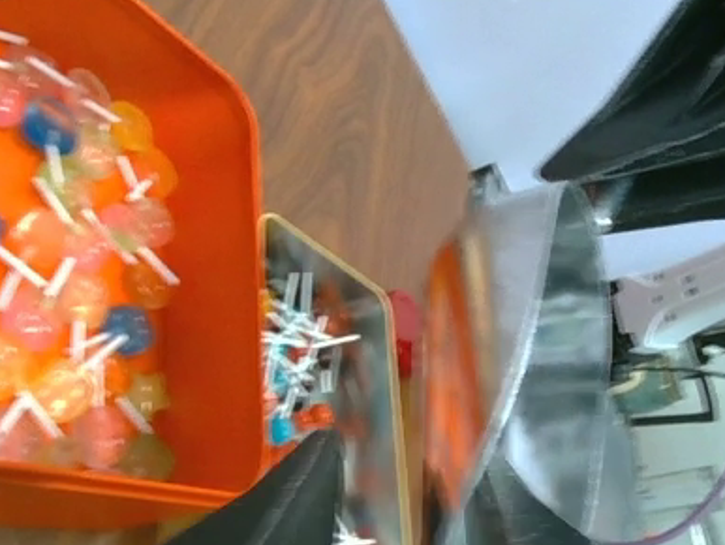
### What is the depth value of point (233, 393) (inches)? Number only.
11.5

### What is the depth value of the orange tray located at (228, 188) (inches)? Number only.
13.1

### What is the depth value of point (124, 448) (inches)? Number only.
11.1

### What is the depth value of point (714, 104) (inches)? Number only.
7.2

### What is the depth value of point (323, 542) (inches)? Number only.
4.3

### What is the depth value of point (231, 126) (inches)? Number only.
13.4

